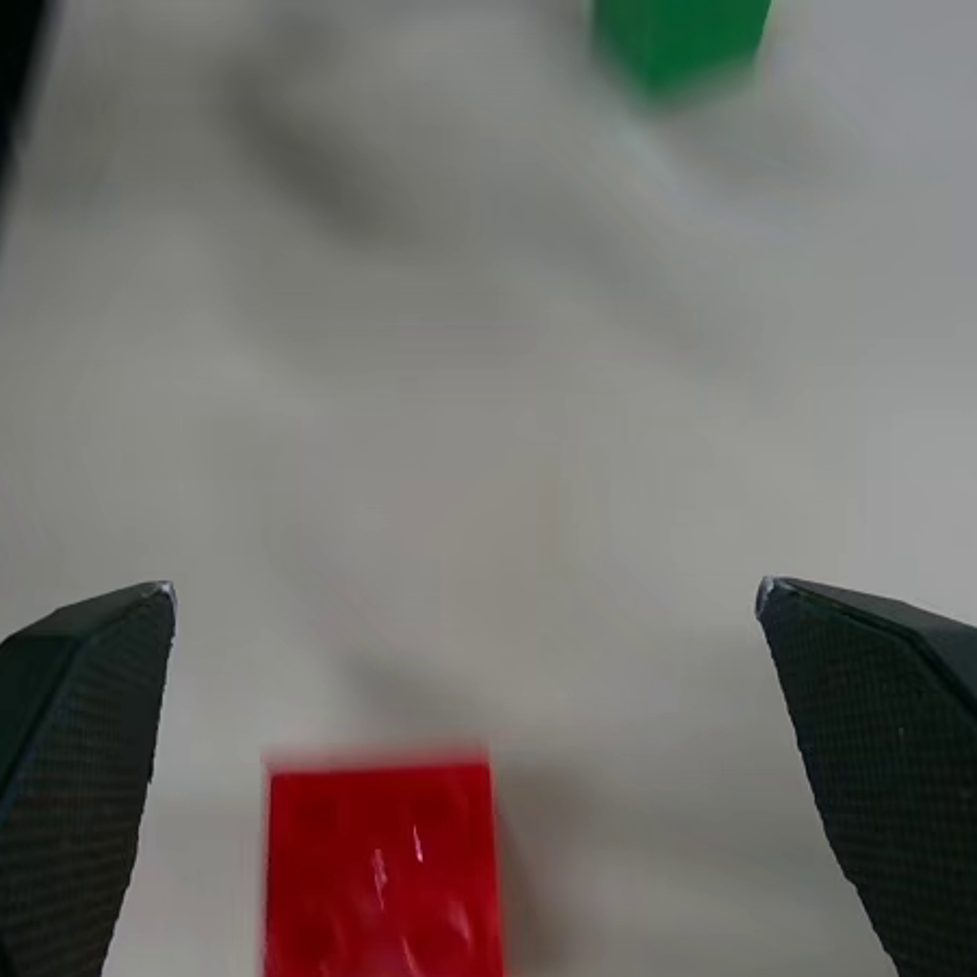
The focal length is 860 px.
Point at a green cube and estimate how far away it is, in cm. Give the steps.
Pixel: (670, 44)
Edge pixels: (598, 47), (757, 47)
Size in pixels = 757 − 598 = 159 px
Physical size ≈ 3.6 cm
Distance from the camera = focal length × physical size ÷ size in pixels = 860 × 3.6 ÷ 159 = 19.5 cm
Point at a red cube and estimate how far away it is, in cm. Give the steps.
Pixel: (382, 900)
Edge pixels: (266, 886), (496, 879)
Size in pixels = √((496 − 266)² + (886 − 879)²) = 230 px
Physical size ≈ 2.7 cm
Distance from the camera = focal length × physical size ÷ size in pixels = 860 × 2.7 ÷ 230 = 10.1 cm
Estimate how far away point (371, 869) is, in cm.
9.9
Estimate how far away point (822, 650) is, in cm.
8.9
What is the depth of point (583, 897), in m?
0.109
